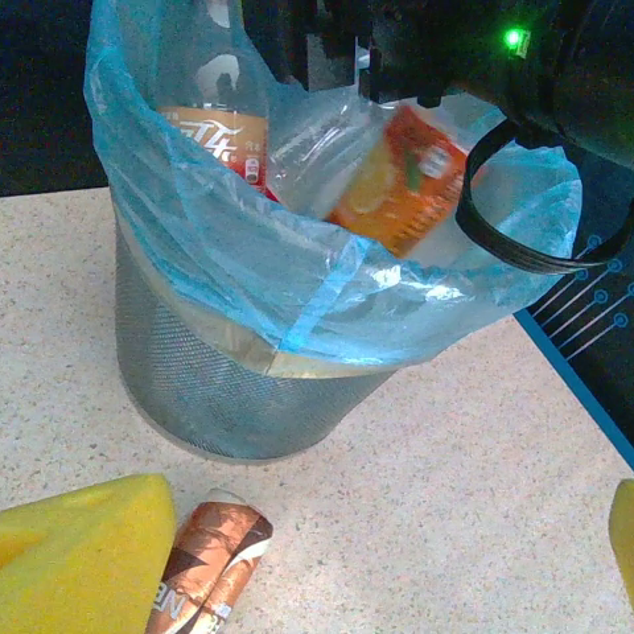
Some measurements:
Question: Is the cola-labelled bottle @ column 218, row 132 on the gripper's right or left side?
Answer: Left

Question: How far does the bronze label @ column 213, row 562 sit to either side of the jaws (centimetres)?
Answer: Left 10.8 centimetres

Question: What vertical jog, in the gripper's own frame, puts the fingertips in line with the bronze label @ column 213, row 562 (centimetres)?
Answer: Down 20.5 centimetres

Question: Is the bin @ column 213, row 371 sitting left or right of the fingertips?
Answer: Left

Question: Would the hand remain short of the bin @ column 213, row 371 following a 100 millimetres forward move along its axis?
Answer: Yep

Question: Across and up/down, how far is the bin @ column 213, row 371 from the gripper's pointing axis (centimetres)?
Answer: Left 10.3 centimetres, down 9.1 centimetres

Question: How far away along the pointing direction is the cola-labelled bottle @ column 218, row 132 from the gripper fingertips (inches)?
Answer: 8.6 inches

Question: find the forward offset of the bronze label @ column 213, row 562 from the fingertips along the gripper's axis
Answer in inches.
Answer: 5.6 inches

